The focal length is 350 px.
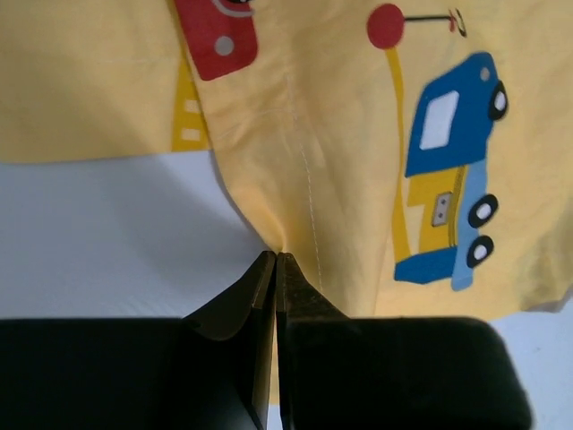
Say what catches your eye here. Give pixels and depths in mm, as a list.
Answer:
- placemat (340, 134): 137 mm

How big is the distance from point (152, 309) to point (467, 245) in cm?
15.5

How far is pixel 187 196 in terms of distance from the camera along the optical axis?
0.134 m

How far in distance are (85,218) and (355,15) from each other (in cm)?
12.3

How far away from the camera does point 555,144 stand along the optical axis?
0.581ft

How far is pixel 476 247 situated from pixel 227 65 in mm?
152

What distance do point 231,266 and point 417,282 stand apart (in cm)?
9.7

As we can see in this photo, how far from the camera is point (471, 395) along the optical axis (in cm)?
2.9

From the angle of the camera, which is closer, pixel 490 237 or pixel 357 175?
pixel 357 175

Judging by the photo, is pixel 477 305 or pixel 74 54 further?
pixel 477 305

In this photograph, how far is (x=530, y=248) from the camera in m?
0.197

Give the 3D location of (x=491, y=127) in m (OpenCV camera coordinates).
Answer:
(0.094, -0.043, 0.161)

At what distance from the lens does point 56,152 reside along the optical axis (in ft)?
0.381

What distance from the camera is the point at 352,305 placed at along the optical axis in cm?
16.1

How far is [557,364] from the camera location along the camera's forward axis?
235 millimetres

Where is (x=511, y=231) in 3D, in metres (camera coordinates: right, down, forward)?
(0.121, 0.006, 0.189)

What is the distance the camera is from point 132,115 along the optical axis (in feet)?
0.395

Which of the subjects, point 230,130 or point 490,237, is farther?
point 490,237
